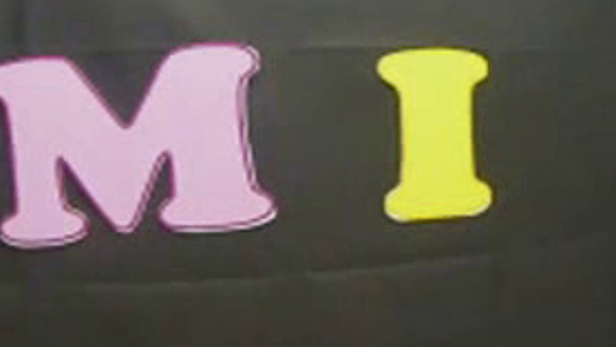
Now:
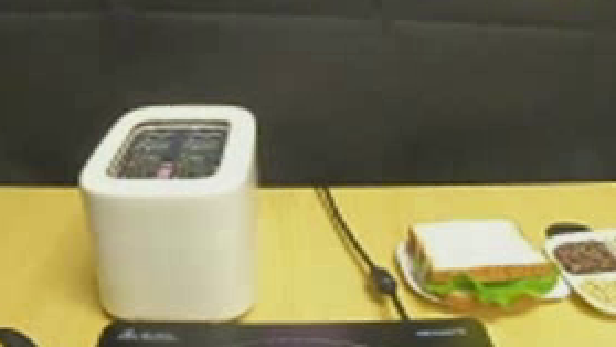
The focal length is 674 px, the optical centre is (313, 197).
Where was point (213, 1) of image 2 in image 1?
[127, 271]
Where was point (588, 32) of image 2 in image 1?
[492, 254]
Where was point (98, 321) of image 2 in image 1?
out of view
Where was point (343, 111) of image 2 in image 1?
out of view
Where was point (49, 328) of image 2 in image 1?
out of view
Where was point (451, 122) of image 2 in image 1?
out of view
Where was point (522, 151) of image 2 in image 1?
out of view
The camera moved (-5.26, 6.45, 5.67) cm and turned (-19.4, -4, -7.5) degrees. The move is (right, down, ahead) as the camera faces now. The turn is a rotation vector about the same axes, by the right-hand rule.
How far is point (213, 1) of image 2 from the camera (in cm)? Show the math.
Match in image 1: (127, 271)
Lens distortion: too large to triangulate
Depth by eye ≈ 76.5 cm
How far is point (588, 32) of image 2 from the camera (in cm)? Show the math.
Match in image 1: (492, 254)
Lens distortion: too large to triangulate
Depth by eye ≈ 81.5 cm
